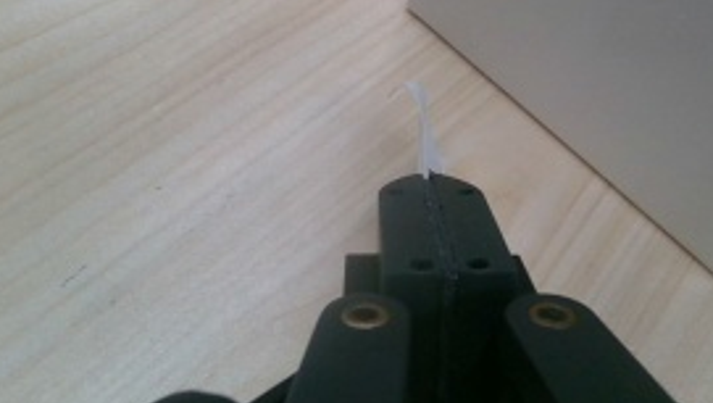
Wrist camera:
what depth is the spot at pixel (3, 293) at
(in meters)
0.130 meters

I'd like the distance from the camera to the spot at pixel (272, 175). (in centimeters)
15.2 centimeters

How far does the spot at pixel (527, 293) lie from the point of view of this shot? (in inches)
3.1 inches

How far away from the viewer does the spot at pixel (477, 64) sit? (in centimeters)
17.6 centimeters

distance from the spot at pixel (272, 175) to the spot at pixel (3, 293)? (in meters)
0.067 meters

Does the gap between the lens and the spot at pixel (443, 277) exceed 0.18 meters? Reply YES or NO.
NO

